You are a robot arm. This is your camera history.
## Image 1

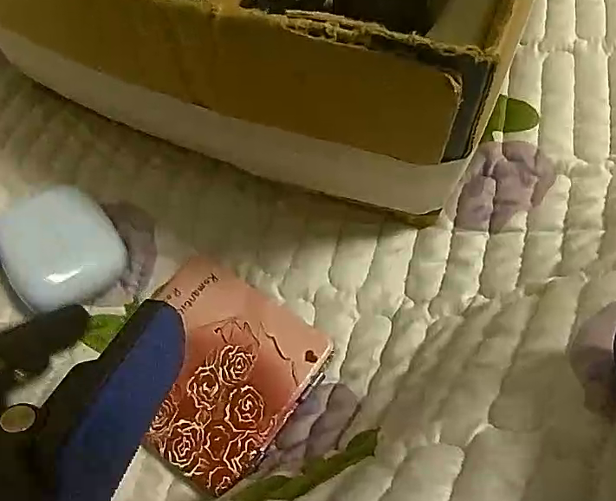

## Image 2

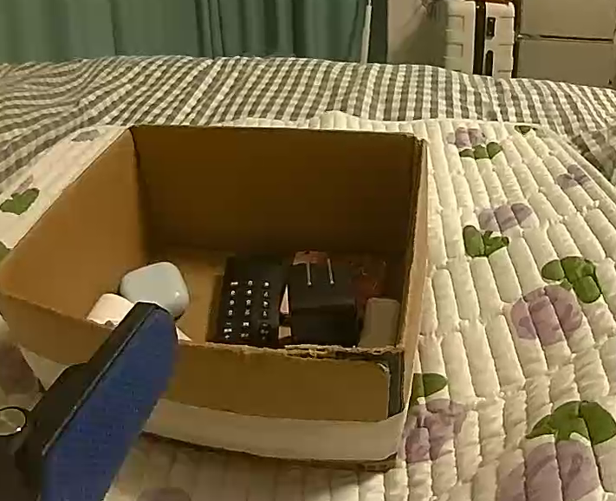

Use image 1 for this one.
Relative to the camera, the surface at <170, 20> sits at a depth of 12 cm.
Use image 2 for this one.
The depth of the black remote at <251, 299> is 37 cm.
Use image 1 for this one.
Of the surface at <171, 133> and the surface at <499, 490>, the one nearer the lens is the surface at <499, 490>.
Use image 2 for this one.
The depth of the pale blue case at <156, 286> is 37 cm.
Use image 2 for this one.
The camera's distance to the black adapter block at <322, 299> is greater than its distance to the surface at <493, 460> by 7 cm.
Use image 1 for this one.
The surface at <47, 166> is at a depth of 22 cm.
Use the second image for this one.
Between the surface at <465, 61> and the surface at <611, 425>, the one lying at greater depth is the surface at <465, 61>.
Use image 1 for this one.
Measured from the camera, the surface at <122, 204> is 22 cm away.
